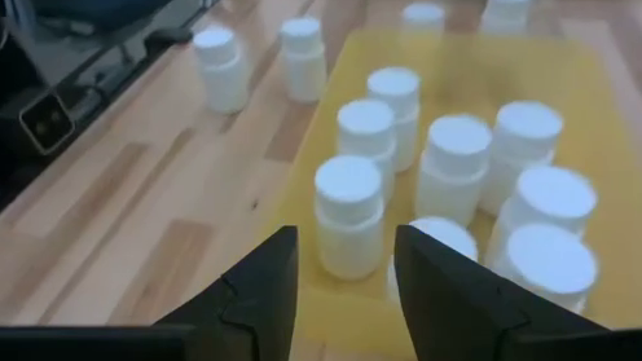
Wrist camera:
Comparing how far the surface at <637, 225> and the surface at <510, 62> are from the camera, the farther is the surface at <510, 62>.
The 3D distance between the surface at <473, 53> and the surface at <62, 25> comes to 161.9 cm.
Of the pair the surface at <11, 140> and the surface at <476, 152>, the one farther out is the surface at <11, 140>.
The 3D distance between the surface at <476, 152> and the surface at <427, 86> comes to 15.7 cm.
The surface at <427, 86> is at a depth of 37.6 cm.
